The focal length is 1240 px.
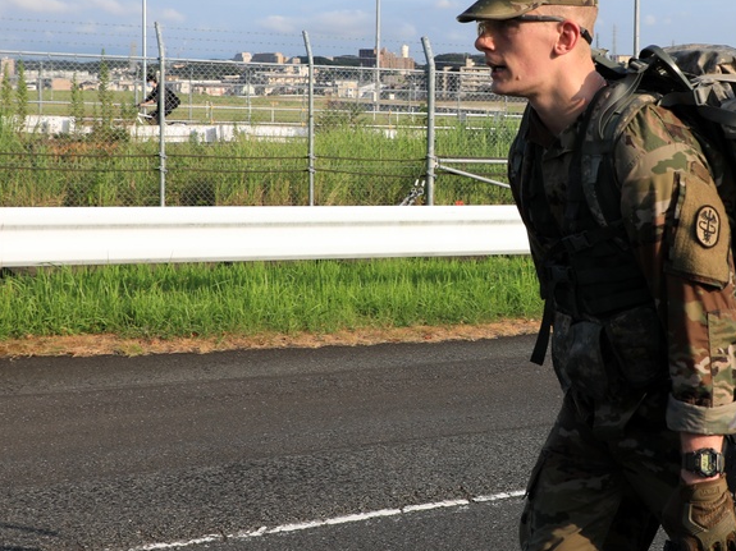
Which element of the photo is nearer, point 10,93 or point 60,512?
point 60,512

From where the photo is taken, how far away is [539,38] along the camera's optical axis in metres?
2.70

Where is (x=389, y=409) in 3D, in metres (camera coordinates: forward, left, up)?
(6.83, -0.12, -0.74)

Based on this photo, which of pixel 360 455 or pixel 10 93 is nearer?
pixel 360 455

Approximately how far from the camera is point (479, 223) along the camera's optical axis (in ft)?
35.7

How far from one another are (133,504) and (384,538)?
3.60 feet

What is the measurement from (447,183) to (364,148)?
3.83 ft

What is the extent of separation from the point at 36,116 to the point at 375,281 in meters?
5.14

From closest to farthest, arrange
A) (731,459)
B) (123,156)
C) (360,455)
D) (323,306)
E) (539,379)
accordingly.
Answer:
(731,459), (360,455), (539,379), (323,306), (123,156)

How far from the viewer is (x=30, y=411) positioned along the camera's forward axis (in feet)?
22.2

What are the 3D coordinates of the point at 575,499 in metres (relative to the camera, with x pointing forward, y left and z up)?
(2.82, -0.47, -0.51)

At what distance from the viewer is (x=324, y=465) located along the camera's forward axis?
5742mm

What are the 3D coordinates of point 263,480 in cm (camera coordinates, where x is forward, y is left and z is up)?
(553, 46, -90)

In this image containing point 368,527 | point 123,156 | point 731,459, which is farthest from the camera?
point 123,156

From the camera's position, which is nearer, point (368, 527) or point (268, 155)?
point (368, 527)

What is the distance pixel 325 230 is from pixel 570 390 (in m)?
7.30

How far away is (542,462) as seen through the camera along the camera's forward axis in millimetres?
2940

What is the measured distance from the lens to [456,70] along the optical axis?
547 inches

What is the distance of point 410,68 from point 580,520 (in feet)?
39.9

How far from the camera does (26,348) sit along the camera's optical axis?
27.4 feet

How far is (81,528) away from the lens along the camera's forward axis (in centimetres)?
489

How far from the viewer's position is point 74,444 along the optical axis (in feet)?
20.1

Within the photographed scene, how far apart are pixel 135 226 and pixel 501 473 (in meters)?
4.55
